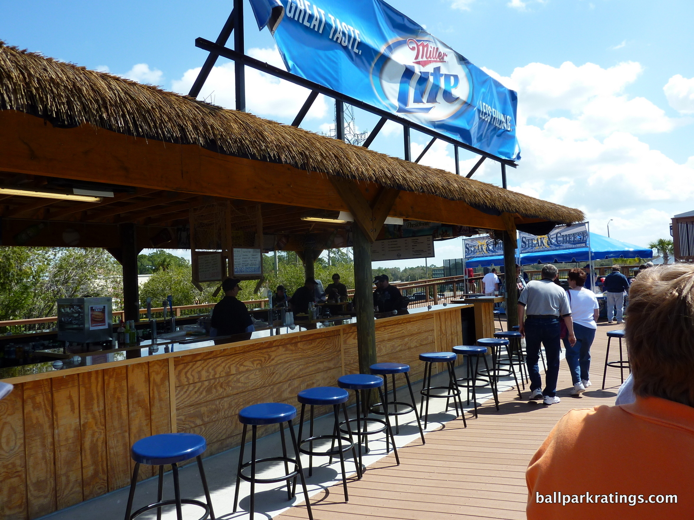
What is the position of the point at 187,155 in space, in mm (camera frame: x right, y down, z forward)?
(-1143, -751, 3531)

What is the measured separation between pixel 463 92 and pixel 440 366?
14.2ft

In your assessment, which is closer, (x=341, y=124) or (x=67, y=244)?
(x=341, y=124)

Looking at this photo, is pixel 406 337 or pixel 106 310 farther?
pixel 406 337

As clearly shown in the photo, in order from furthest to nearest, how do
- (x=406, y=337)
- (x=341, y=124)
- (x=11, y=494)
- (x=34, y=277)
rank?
(x=34, y=277), (x=406, y=337), (x=341, y=124), (x=11, y=494)

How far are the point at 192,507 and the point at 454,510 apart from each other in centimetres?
171

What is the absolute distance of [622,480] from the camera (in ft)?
2.83

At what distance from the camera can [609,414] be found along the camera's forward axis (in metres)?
0.92

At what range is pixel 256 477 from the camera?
3.75 m

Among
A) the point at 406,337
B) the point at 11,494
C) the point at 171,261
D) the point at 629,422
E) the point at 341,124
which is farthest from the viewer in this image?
the point at 171,261

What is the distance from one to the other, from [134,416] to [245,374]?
1122mm

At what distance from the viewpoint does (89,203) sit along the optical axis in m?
5.91

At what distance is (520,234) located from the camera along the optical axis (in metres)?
16.2

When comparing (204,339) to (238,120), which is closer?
(238,120)

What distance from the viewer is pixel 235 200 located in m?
5.99

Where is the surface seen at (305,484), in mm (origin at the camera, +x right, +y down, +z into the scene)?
(-240, 1289, 2828)

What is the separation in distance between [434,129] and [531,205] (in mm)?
1915

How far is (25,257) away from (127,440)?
10218 mm

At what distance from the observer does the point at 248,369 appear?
4629 mm

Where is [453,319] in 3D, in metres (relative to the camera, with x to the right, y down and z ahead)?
(1.76, 0.99, 8.20)

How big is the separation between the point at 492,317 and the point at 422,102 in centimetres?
415

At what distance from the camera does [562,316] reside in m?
5.50

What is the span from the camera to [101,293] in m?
15.4
